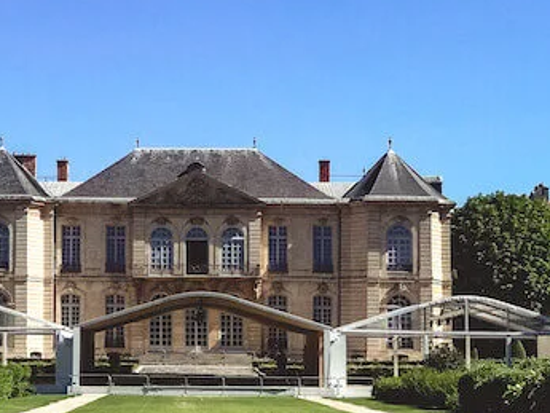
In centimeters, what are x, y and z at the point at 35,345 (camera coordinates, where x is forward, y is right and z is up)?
(4975, -1219, -707)

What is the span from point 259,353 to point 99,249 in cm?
1002

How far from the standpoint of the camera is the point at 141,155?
55050 mm

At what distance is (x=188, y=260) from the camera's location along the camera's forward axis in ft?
170

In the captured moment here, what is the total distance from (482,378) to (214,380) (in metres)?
14.6

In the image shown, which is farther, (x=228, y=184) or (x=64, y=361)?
(x=228, y=184)

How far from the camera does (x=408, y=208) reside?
5211cm

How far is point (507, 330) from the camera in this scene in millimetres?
37276

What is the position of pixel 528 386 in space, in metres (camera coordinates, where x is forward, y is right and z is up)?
(20.76, 5.14, -3.69)

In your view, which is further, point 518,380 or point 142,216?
point 142,216

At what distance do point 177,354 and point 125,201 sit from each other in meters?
9.84

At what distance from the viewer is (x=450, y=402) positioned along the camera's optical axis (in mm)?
25223

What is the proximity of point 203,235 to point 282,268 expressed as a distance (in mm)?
4760

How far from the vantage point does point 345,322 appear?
174 feet

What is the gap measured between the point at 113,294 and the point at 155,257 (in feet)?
9.94

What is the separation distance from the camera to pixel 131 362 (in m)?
42.0

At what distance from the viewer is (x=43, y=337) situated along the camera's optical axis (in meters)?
51.3

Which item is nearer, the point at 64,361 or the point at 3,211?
the point at 64,361

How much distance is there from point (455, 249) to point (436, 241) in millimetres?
6768

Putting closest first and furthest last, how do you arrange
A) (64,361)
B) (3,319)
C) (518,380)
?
(518,380) → (64,361) → (3,319)

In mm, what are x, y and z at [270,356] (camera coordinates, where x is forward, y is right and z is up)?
(50077, -247, -7551)

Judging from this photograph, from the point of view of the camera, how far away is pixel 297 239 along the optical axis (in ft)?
175

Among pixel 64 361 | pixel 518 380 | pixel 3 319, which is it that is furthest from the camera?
pixel 3 319
